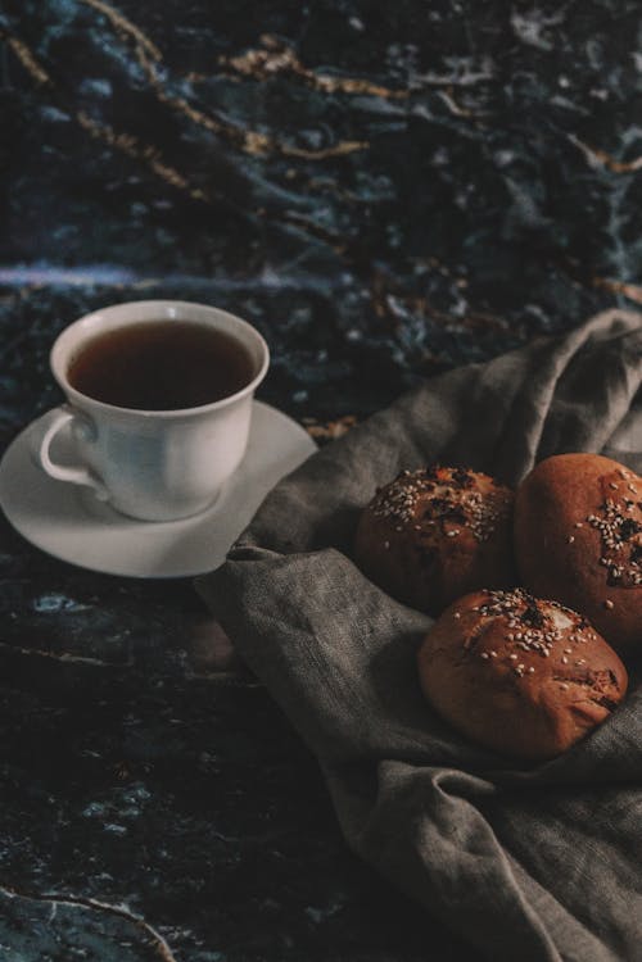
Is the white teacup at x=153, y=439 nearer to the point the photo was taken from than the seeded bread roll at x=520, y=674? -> No
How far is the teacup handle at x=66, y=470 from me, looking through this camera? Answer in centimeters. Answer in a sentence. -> Along the camera's viewing axis, the teacup handle at x=66, y=470 is 71.4 cm out.
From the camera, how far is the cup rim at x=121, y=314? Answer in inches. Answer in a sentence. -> From where the picture was taken, the cup rim at x=121, y=314 is about 29.7 in away.
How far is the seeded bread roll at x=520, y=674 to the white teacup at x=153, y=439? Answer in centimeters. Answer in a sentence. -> Measured point to point, the seeded bread roll at x=520, y=674 and the white teacup at x=153, y=439 are 18.8 cm apart.
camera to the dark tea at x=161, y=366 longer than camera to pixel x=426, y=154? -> No
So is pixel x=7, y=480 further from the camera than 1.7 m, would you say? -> No
